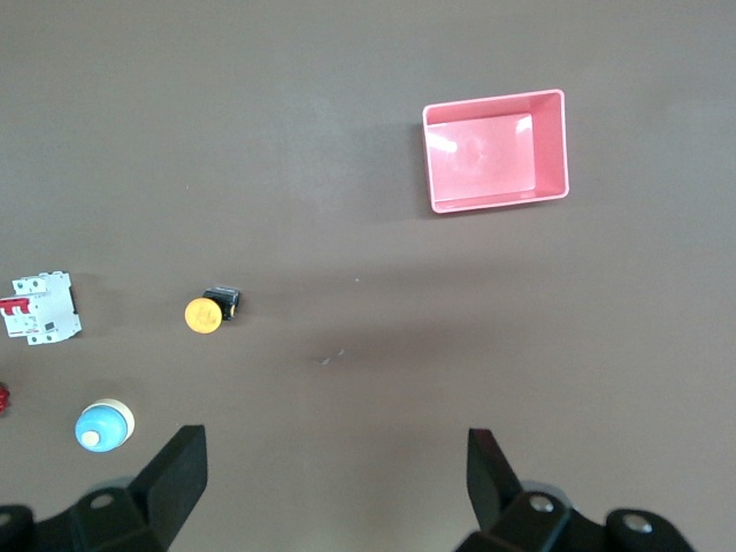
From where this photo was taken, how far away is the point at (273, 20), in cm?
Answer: 49.5 centimetres
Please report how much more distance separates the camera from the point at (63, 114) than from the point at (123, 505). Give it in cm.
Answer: 40.3 centimetres
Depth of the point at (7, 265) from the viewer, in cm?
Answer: 53.7 centimetres
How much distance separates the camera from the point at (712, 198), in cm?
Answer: 53.4 centimetres
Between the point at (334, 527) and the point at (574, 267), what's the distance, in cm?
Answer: 46.8 centimetres
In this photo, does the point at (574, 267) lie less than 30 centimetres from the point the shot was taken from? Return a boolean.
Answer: false
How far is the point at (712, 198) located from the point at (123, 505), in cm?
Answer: 65.6 centimetres
